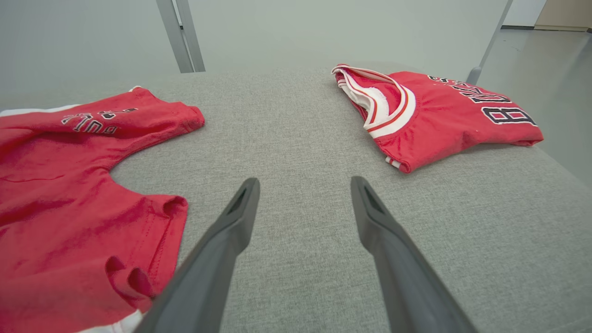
**Roughly how far is the surface at (215, 129) from the surface at (445, 67) in the actual scene?
A: 1939 mm
B: 897 mm
C: 415 mm
D: 192 mm**
B: 897 mm

**For this image, determine the depth of the surface at (83, 182).
A: 123 mm
B: 186 mm**
B: 186 mm

**what is distance of the surface at (215, 129) to the camera
A: 456 mm
B: 144 mm
C: 256 mm
D: 81 mm**
C: 256 mm

**the camera and the surface at (445, 67) more than 1500 mm apart?
A: No
B: Yes**
A: No

**how much farther is the surface at (176, 67) compared to the surface at (178, 128)
A: 643 mm
B: 920 mm
C: 450 mm
D: 1316 mm**
C: 450 mm

**Determine whether the surface at (334, 25) is positioned at a distance of less than 1000 mm from the camera.
A: No
B: Yes**
B: Yes

**Taking depth into account, what's the distance between the surface at (83, 182) and the surface at (334, 25)?
A: 712 mm
B: 407 mm**
A: 712 mm

**Find the distance between the surface at (370, 52) and the camera.
A: 285 mm
B: 1184 mm
C: 736 mm
D: 458 mm**
C: 736 mm

